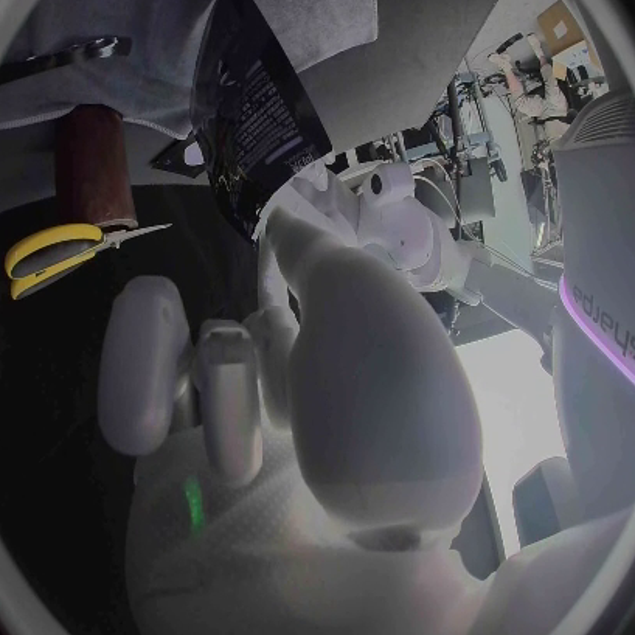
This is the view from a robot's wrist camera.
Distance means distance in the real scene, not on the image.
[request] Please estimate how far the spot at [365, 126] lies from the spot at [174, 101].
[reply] 0.452 m
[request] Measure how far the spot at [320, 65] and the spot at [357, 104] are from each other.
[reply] 0.161 m
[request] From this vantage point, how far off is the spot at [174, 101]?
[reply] 0.147 m
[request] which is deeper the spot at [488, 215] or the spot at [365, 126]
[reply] The spot at [488, 215]
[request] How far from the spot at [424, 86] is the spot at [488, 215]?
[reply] 1.207 m
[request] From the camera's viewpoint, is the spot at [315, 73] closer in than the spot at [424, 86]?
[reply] Yes
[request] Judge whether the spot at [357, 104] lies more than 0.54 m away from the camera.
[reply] No
